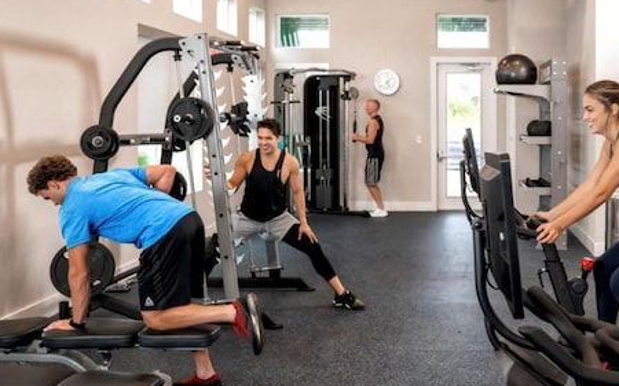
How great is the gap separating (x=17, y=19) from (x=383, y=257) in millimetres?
3781

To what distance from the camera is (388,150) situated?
10.5 m

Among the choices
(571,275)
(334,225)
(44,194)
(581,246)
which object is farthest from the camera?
(334,225)

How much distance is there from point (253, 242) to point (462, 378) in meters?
4.39

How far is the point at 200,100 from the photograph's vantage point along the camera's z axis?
3.96 m

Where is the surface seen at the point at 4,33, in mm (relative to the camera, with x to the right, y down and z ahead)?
(-1725, -904, 4302)

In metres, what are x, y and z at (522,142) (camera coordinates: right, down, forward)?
(2.50, -0.60, 8.50)

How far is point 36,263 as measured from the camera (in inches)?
184

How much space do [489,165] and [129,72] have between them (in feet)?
10.4

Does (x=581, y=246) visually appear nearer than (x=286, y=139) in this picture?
Yes

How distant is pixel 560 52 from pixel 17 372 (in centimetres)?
750

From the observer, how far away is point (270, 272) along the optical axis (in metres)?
5.53

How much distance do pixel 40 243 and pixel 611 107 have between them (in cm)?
351

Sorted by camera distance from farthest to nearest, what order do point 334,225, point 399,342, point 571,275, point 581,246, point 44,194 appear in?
point 334,225 > point 581,246 > point 571,275 > point 399,342 > point 44,194

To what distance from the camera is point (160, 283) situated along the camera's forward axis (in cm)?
311

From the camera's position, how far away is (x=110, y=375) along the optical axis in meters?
2.56

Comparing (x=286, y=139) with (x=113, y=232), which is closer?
(x=113, y=232)

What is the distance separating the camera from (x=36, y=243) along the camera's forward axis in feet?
15.3

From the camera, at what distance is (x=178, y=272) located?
10.3ft

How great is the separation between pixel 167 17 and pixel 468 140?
15.8 feet

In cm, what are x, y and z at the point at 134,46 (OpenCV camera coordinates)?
(-140, -118, 600)

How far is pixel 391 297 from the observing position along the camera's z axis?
5238 millimetres

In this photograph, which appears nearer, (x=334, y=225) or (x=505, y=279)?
(x=505, y=279)
